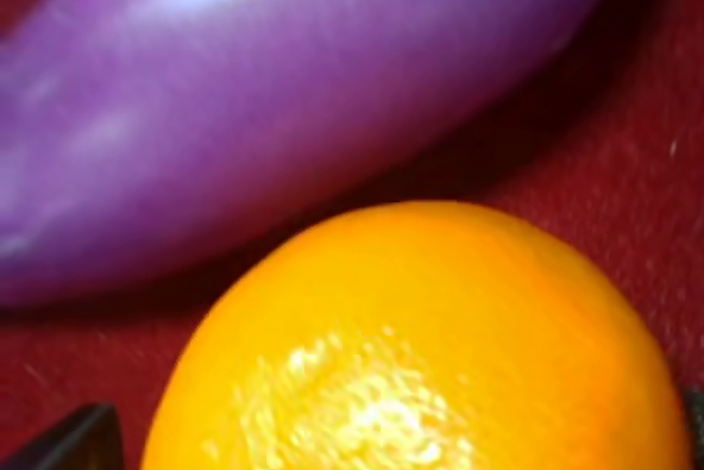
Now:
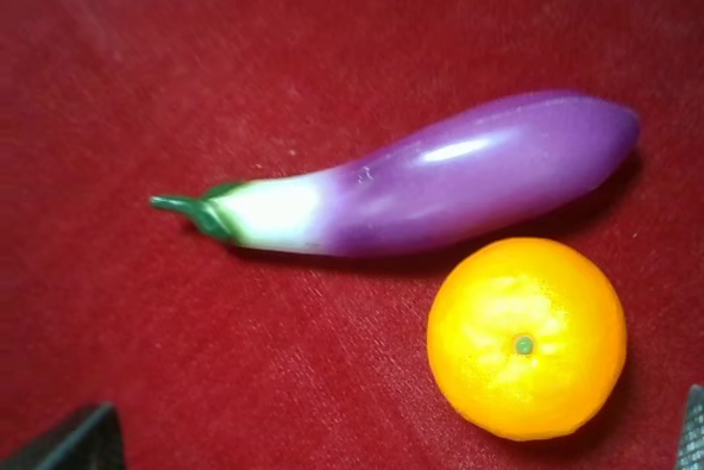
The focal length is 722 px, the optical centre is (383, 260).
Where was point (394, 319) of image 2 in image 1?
hidden
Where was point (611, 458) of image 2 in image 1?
out of view
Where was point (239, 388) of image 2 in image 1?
out of view
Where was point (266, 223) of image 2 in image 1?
out of view
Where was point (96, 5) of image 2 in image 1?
out of view
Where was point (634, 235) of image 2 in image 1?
[671, 147]
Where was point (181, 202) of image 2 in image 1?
out of view
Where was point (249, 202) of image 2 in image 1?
out of view
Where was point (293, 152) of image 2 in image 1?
out of view
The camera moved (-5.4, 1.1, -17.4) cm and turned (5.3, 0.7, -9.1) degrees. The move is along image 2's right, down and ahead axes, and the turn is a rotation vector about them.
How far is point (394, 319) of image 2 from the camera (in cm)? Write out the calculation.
Match in image 1: hidden, so can't triangulate
Depth by eye ≈ 32.3 cm
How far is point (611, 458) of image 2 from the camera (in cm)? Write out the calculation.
Match in image 1: out of view, so can't triangulate
Depth by eye ≈ 30.5 cm
